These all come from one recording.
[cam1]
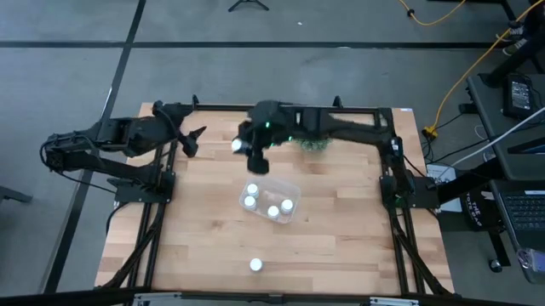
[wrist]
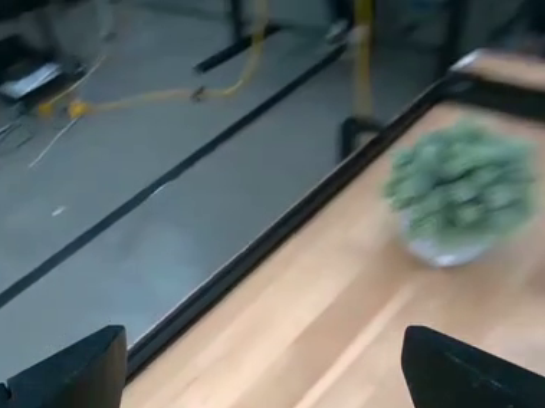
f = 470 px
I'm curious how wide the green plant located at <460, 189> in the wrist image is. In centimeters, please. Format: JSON {"result_cm": 13.7}
